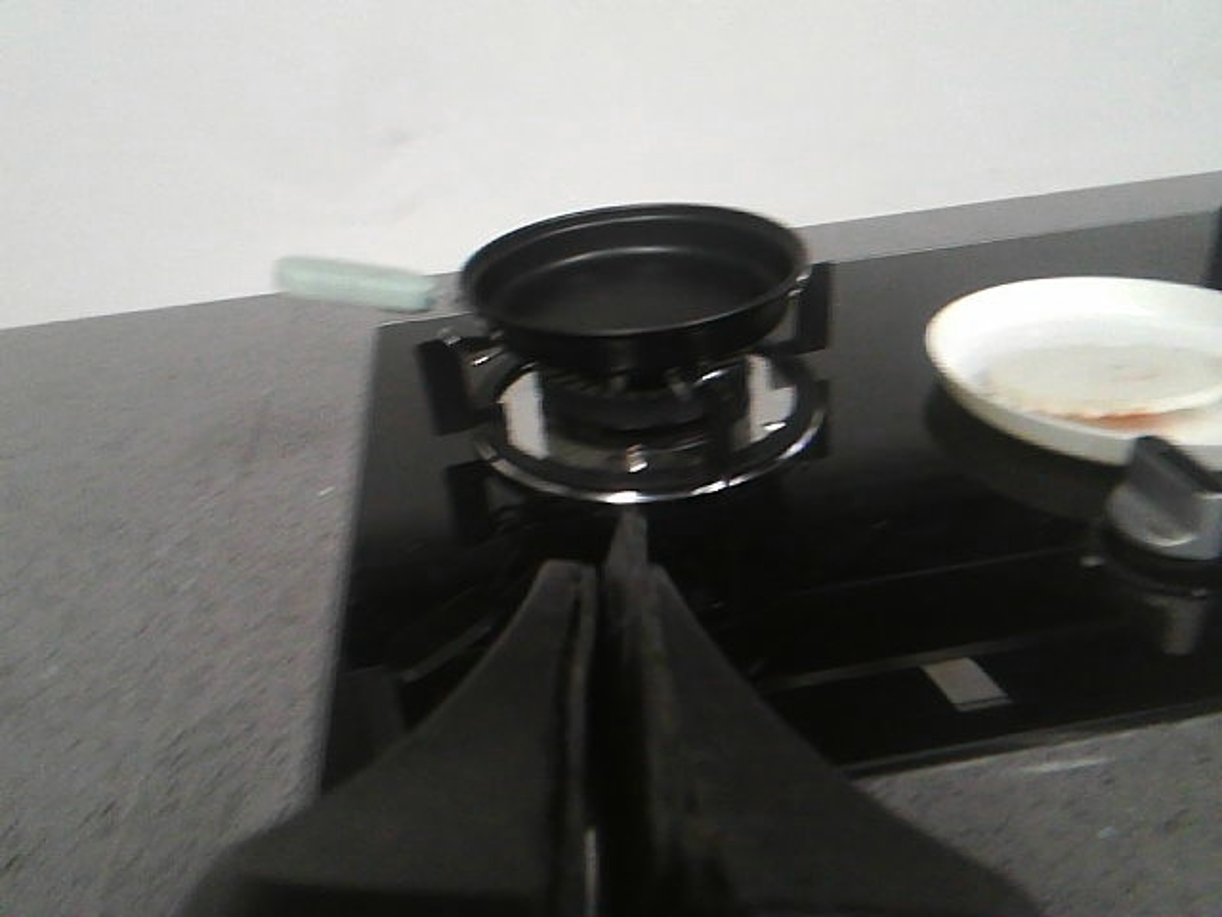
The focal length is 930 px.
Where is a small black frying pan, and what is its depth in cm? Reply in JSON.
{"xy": [646, 287], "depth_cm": 48.8}
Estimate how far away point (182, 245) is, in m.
0.674
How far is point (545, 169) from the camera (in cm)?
69.5
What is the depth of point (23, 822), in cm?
29.7
